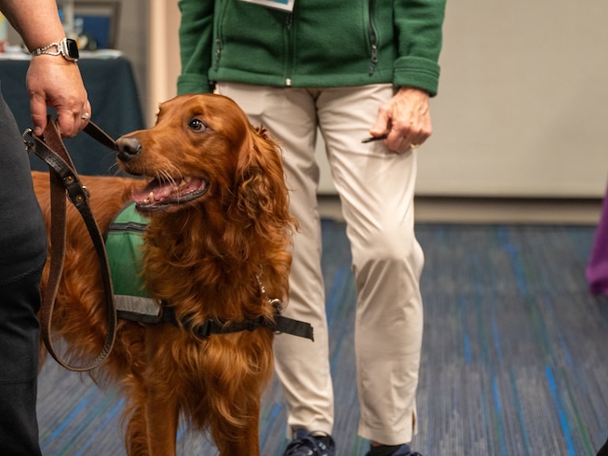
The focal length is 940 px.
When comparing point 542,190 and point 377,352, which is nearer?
point 377,352

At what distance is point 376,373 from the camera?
202 cm

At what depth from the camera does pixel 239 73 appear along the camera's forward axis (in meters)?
2.02

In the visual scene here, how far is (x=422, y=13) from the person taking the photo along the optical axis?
198 centimetres

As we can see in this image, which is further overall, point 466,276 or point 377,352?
point 466,276

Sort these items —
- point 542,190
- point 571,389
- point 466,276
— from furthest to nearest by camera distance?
1. point 542,190
2. point 466,276
3. point 571,389

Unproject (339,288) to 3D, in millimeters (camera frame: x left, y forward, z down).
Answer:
(-150, 3978, 259)

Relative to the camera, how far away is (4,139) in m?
1.51

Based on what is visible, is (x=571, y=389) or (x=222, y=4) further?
(x=571, y=389)

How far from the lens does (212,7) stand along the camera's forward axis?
2146 mm

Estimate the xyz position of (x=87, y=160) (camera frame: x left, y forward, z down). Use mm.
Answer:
(758, 3349, -236)

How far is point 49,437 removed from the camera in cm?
252

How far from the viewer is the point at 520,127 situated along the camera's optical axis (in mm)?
5177

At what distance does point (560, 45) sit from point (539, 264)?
1.33m

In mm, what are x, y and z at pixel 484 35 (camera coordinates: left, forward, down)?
(-976, 5090, -1037)

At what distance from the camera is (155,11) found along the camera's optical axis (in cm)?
445

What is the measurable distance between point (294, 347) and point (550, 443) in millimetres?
800

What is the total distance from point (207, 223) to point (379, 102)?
49 cm

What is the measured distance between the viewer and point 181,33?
2.18m

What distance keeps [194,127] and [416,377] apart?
74cm

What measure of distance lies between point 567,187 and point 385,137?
3.50 metres

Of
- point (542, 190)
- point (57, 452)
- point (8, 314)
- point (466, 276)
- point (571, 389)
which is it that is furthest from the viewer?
point (542, 190)

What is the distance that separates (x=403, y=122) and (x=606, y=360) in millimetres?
1611
